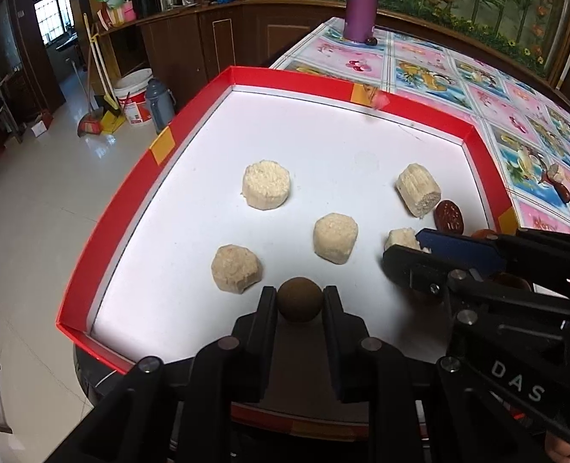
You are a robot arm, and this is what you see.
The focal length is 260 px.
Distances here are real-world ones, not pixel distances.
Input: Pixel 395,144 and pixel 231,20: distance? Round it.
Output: That's roughly 137 centimetres.
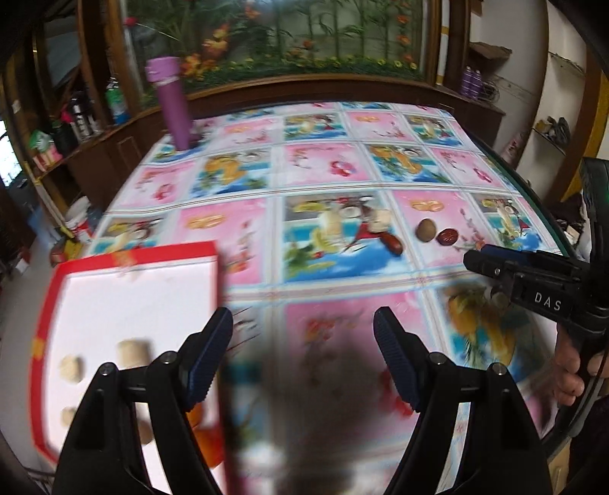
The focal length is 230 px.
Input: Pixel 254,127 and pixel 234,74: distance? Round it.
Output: That's roughly 88 centimetres.
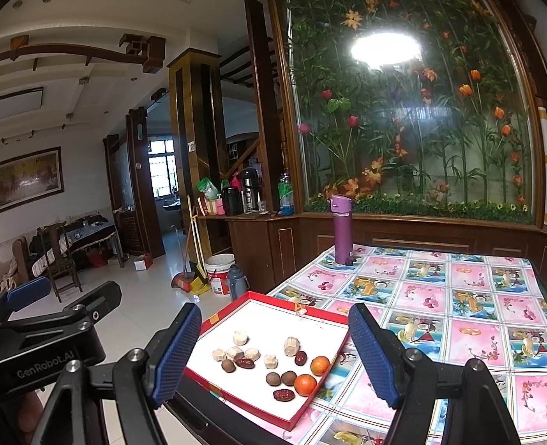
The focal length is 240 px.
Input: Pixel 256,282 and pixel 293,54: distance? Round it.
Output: That's roughly 191 centimetres.
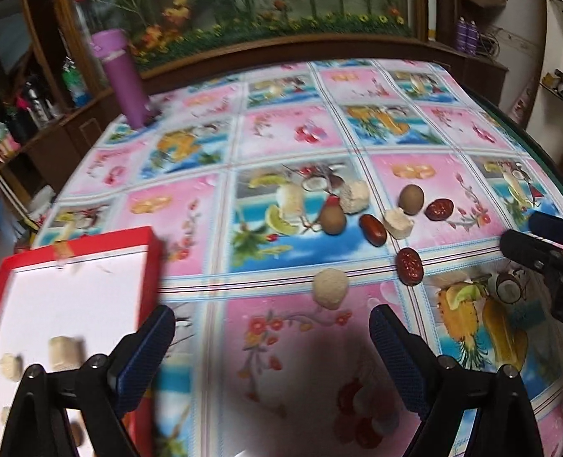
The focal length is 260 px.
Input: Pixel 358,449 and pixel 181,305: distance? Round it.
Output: That's roughly 16 centimetres.
